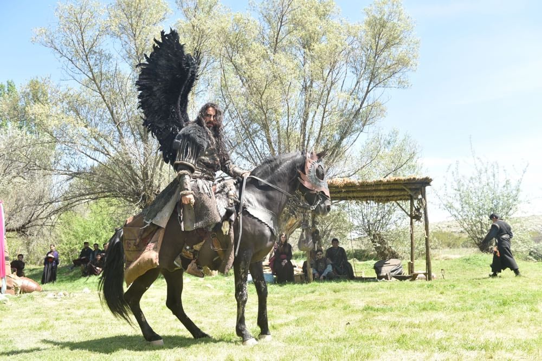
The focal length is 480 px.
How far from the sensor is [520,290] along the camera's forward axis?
9.64 m

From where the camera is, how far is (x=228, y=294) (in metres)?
12.0

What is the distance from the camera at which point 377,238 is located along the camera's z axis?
75.6 feet

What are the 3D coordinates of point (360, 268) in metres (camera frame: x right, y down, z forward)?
(3.74, 3.69, 20.03)

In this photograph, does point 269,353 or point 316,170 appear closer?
point 269,353

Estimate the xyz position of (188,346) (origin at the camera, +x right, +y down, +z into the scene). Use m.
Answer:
(-0.97, 1.94, 5.59)

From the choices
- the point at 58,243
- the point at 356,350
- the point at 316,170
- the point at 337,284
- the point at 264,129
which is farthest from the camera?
the point at 58,243

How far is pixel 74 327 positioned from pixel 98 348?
2.03 metres

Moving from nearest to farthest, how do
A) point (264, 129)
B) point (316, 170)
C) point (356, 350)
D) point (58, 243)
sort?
point (356, 350) → point (316, 170) → point (264, 129) → point (58, 243)

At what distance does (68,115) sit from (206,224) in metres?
14.6

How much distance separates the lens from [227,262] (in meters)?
5.50

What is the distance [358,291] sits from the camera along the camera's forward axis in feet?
36.7

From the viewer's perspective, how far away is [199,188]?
5453mm

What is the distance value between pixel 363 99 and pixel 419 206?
24.4 feet

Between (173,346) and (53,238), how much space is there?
17338mm

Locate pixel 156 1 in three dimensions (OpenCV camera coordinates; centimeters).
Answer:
(-449, -699, 1870)

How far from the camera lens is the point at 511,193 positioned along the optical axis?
2416 cm

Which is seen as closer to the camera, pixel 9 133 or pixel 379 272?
pixel 379 272

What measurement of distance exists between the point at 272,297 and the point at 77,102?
1188 centimetres

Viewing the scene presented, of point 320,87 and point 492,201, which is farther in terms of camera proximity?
point 492,201

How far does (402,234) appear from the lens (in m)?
24.3

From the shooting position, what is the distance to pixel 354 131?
66.9 ft

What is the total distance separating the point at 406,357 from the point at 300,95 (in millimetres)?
15658
